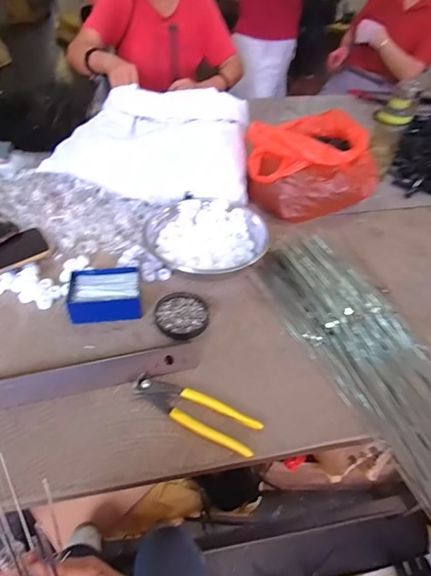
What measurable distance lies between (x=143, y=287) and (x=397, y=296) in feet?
1.470

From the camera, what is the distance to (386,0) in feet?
5.260

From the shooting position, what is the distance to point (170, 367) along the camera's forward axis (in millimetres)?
503

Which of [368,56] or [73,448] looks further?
[368,56]

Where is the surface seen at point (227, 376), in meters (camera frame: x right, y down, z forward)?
(0.017, 0.125, 0.516)

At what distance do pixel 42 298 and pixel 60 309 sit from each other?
33 mm

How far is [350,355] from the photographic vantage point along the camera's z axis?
52.6cm

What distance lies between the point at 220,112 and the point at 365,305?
0.535 metres

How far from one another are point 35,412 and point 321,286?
0.456m

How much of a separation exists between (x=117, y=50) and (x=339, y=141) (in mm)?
961

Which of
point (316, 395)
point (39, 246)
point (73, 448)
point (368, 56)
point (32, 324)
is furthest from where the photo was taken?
point (368, 56)

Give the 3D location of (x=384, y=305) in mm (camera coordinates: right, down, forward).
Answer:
(266, 28, 592)

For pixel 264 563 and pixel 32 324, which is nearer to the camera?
pixel 32 324

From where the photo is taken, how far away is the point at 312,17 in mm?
1922

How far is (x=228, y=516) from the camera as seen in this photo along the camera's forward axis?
3.344 ft

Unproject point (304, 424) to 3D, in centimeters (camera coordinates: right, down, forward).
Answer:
(11.4, 17.5, 47.7)

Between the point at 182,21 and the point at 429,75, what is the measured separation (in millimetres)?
1426

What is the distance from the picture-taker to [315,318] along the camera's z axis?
58.4 centimetres

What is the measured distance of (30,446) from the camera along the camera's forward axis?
0.416 m

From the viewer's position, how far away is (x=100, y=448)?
42.1cm

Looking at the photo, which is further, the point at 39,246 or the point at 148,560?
the point at 39,246

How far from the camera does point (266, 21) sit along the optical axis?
155.2 centimetres

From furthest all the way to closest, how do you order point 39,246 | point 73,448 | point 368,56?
1. point 368,56
2. point 39,246
3. point 73,448
